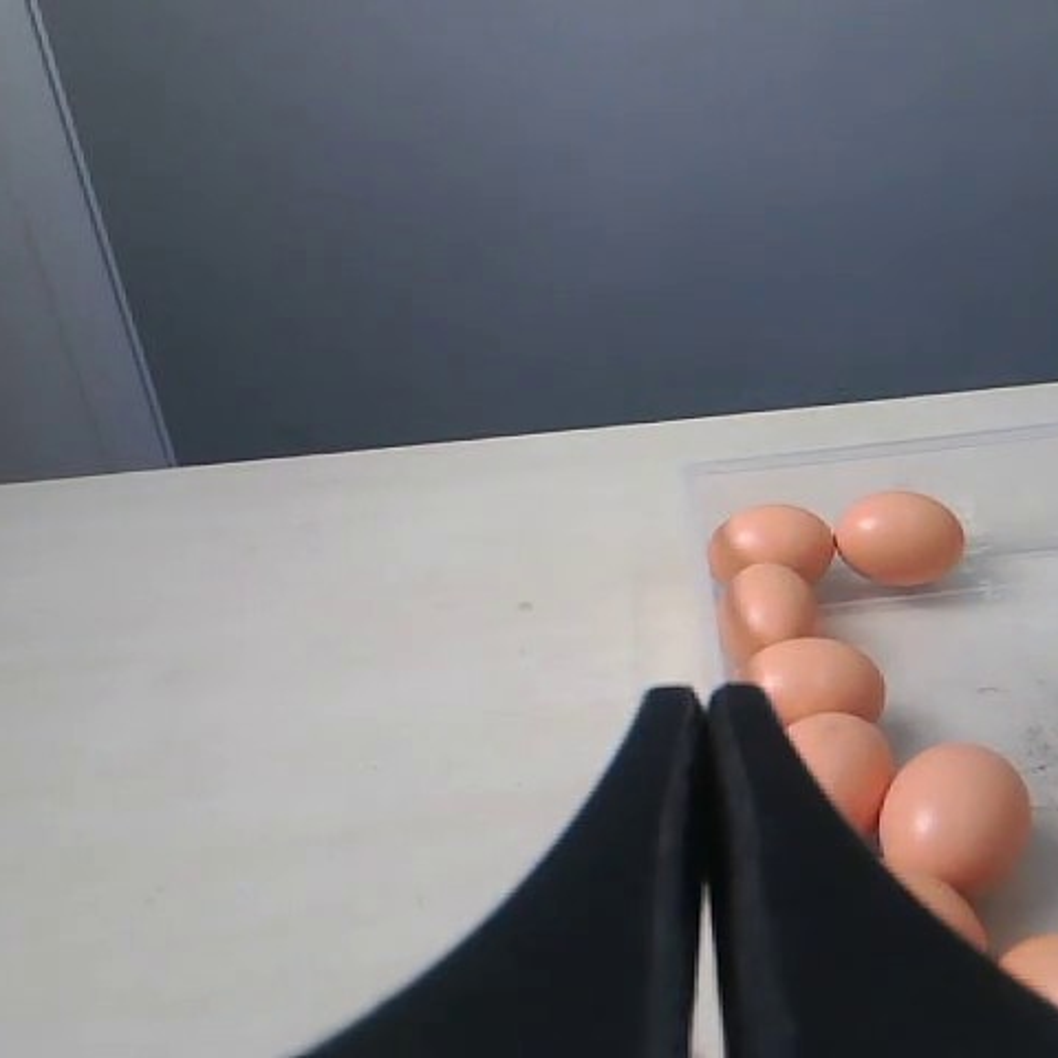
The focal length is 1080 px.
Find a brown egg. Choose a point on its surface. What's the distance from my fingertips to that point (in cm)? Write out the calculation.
Where the fingertips would meet: at (705, 769), depth ≈ 12.0 cm
Brown egg: at (955, 816), depth ≈ 32.4 cm
Forward = object depth - fingertip depth = 32.4 - 12.0 = 20.4 cm
Right of the fingertips ≈ 7.7 cm
Down from the fingertips ≈ 6.8 cm
Distance = √(forward² + right² + down²) = √(20.4² + 7.7² + 6.8²) = 22.8 cm
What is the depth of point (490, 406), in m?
0.961
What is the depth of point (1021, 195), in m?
0.929
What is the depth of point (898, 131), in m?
0.892
